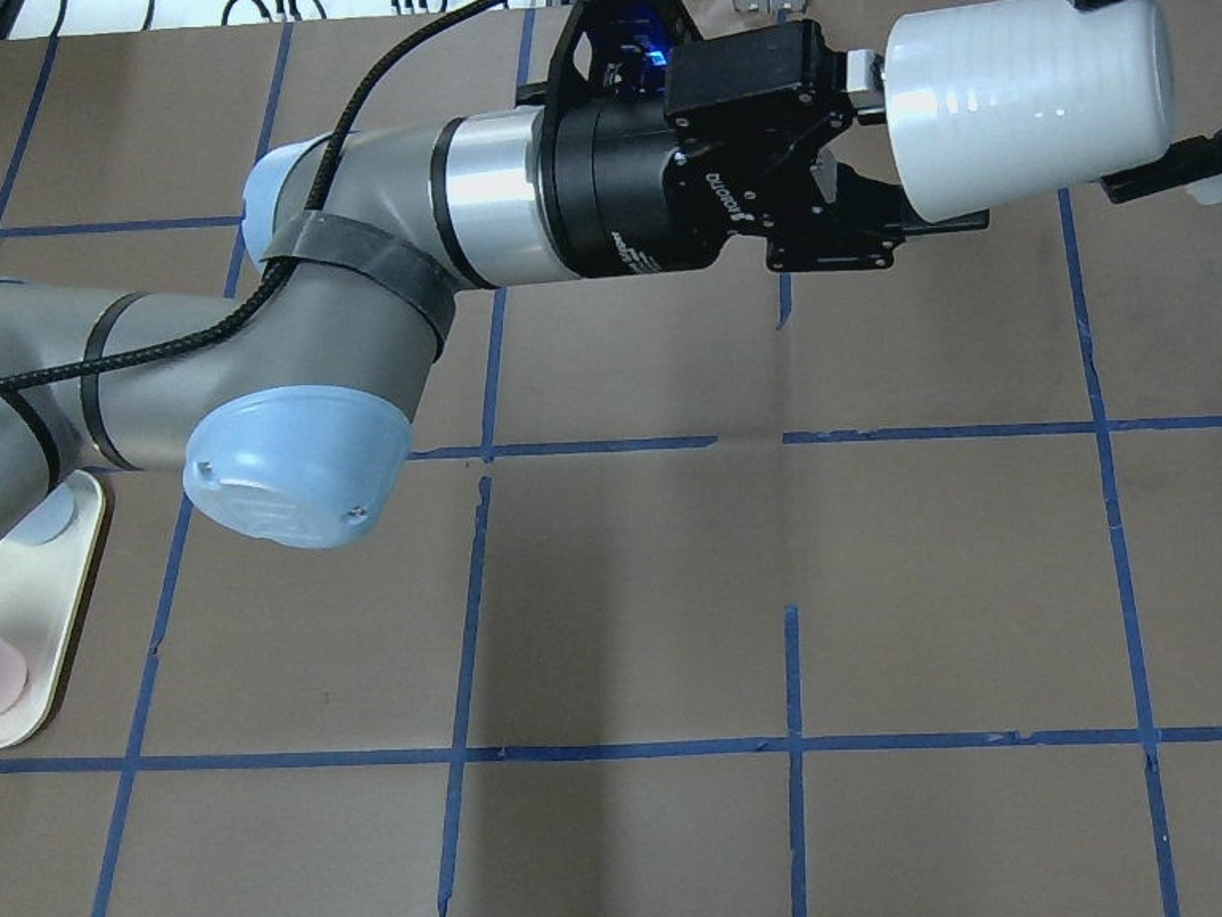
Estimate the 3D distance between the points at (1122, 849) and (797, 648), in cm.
25.6
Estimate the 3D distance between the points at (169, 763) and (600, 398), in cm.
41.3
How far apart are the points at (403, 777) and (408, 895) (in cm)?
8.0
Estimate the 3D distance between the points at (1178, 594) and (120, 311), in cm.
69.2
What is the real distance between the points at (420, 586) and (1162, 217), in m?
0.683
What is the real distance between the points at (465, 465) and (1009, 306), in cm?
46.4
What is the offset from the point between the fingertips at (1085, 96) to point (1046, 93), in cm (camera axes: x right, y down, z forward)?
-1.9, 0.6, -2.0
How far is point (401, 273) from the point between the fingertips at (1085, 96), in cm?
27.8
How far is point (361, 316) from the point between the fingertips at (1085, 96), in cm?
28.7
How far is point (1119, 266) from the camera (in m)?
0.936
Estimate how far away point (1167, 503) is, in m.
0.844
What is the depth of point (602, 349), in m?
0.926
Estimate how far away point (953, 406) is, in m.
0.890
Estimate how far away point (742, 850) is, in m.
0.759
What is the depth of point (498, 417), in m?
0.906
